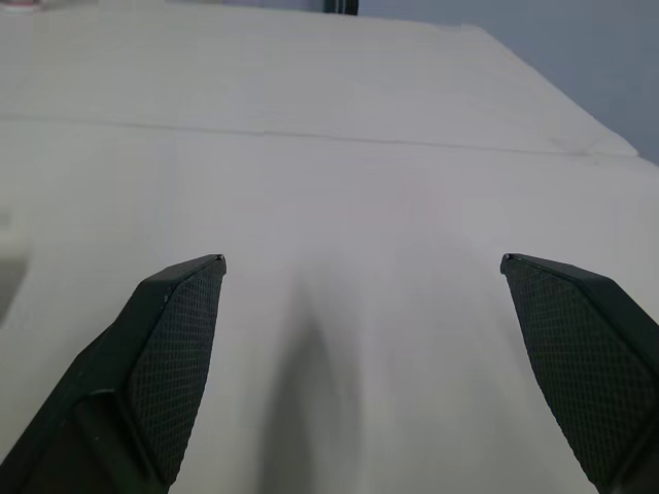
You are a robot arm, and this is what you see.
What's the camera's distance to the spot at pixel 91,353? 60 mm
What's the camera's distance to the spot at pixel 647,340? 61 mm
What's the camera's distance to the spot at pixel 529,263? 91 mm
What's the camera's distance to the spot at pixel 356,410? 128 mm
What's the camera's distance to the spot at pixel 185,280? 78 mm
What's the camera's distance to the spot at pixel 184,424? 73 mm
